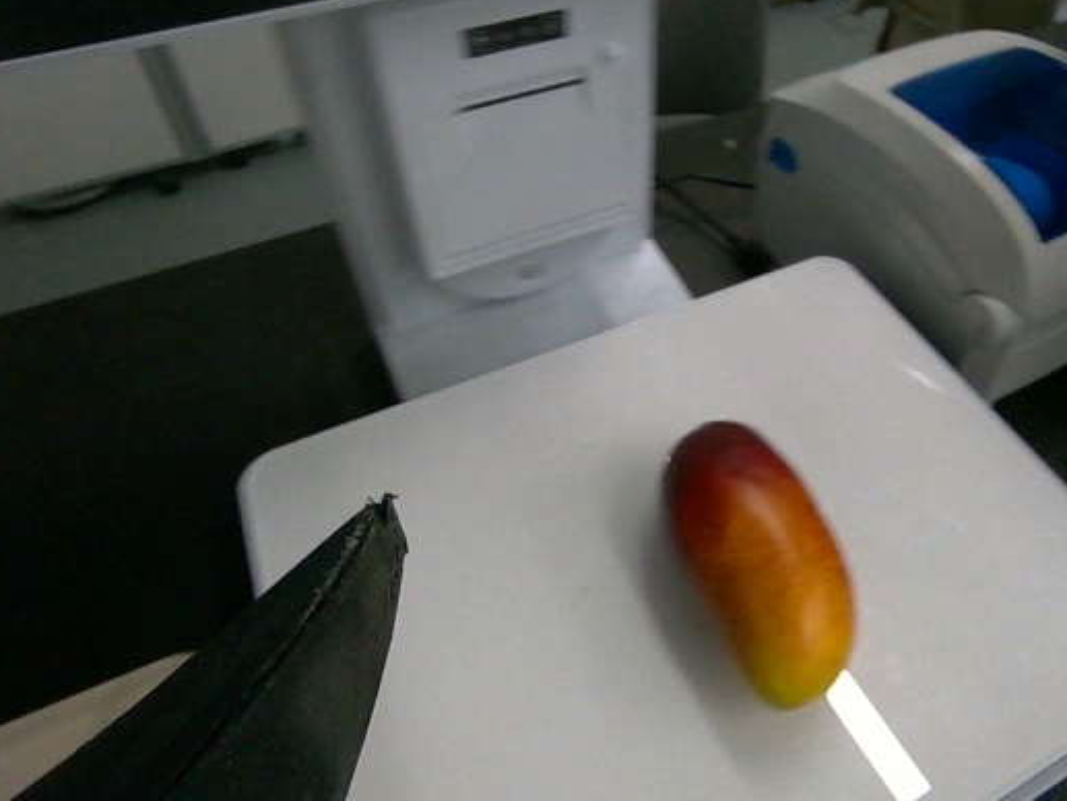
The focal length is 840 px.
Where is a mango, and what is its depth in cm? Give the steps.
Pixel: (758, 548)
Edge pixels: (697, 427), (829, 684)
Apparent span = √((829 − 697)² + (684 − 427)²) = 289 px
Physical span ≈ 11.2 cm
Distance = focal length × physical span / apparent span = 840 × 11.2 / 289 = 32.6 cm
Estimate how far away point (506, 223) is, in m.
0.43
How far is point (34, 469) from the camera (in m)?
0.48
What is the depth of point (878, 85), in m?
0.50
